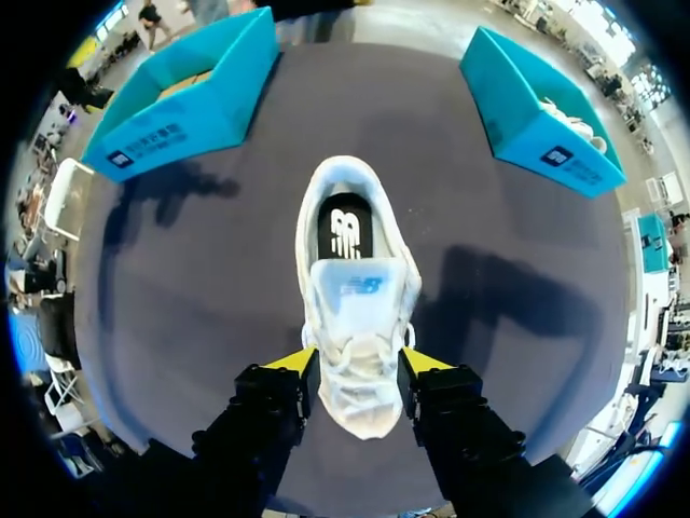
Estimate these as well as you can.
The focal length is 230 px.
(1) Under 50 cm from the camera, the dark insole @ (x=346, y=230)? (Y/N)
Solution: Y
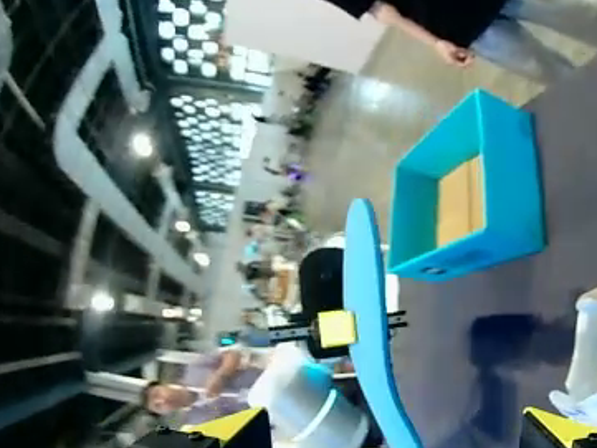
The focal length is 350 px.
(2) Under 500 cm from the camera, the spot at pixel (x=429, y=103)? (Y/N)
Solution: Y
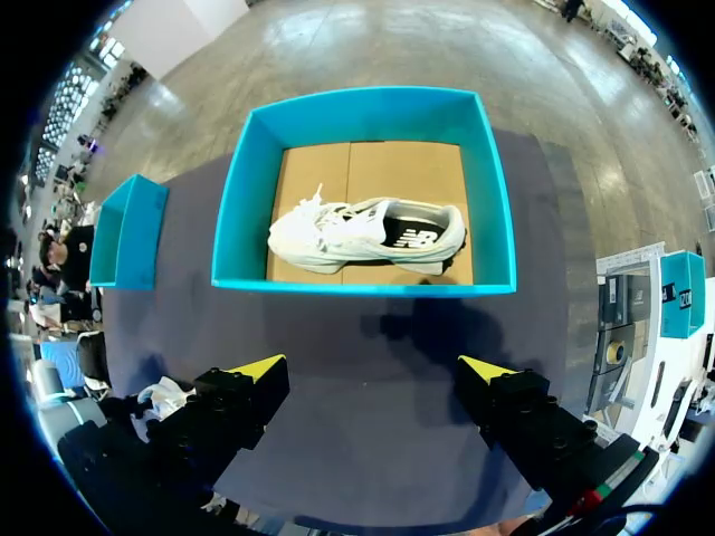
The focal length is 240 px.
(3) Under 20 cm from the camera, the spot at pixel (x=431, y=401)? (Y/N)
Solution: N
